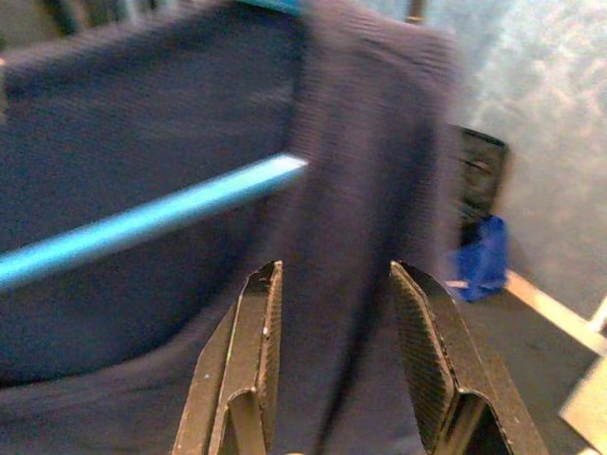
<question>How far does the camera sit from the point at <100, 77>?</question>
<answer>9.2 cm</answer>
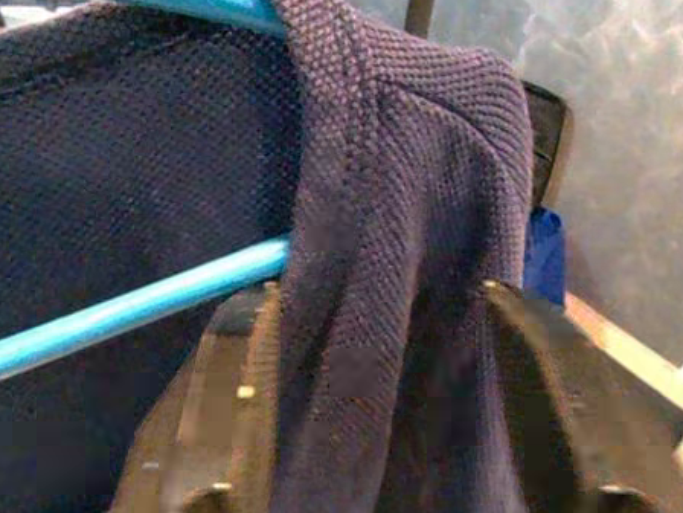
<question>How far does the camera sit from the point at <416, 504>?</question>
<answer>10.6 cm</answer>
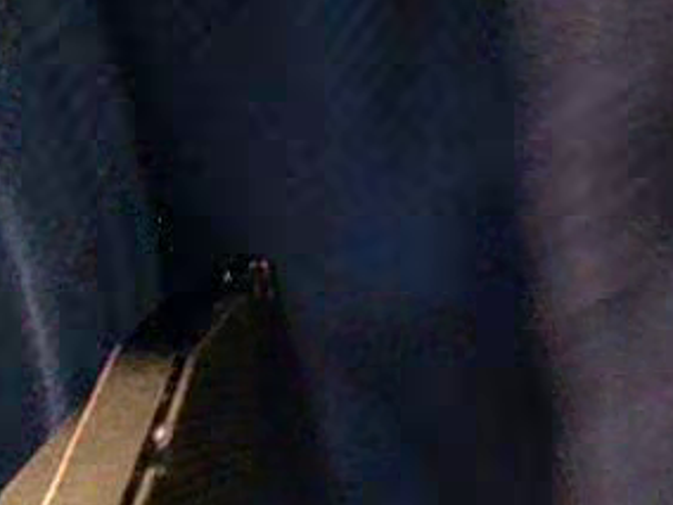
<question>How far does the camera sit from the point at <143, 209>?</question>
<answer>9.6 cm</answer>
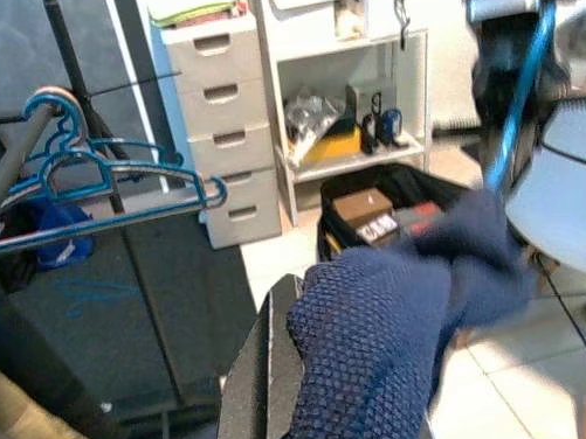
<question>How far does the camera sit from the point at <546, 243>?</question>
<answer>88.9 cm</answer>
